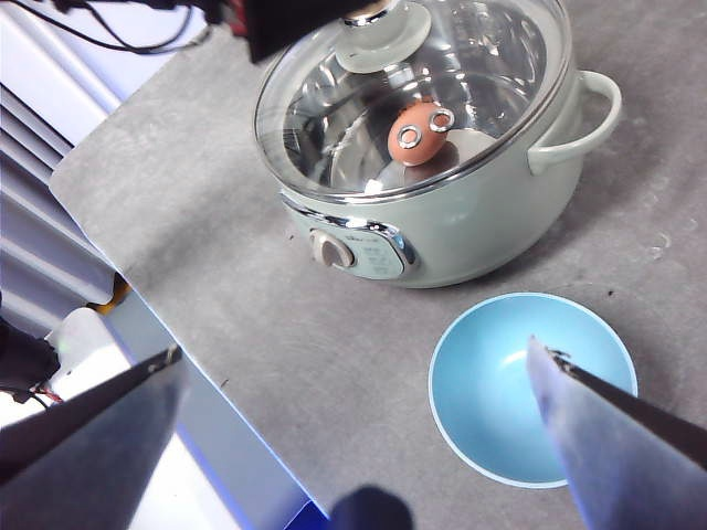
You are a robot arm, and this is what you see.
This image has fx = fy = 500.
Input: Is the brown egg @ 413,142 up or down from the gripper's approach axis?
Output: up
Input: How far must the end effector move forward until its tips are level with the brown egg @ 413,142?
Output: about 0.223 meters
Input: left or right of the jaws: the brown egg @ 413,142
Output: right
